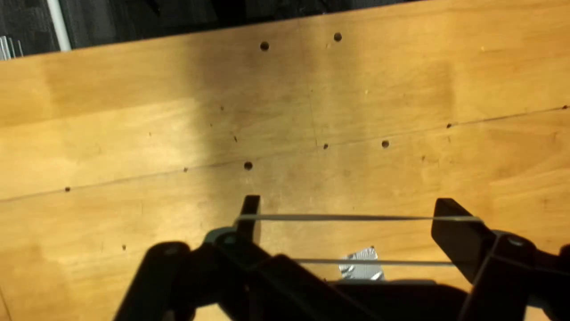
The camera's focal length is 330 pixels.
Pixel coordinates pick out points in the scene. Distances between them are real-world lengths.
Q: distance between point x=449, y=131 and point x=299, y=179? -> 18.2 cm.
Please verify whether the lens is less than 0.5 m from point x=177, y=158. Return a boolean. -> True
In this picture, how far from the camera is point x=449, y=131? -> 37.7 cm.
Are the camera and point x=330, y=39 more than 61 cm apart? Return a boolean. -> False
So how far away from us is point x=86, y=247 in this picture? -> 36.9 cm.
